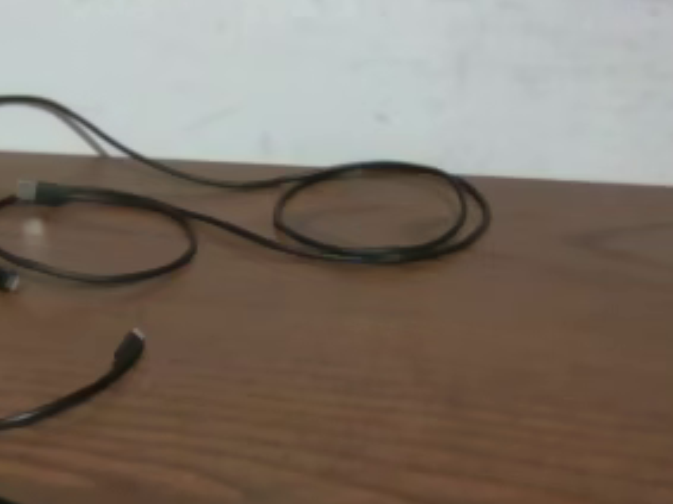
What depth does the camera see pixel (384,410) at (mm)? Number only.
370

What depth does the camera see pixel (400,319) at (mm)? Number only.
440

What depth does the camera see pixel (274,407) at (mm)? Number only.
366

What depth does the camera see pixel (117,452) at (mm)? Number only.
333

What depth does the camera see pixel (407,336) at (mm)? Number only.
426

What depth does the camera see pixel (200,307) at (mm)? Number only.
437

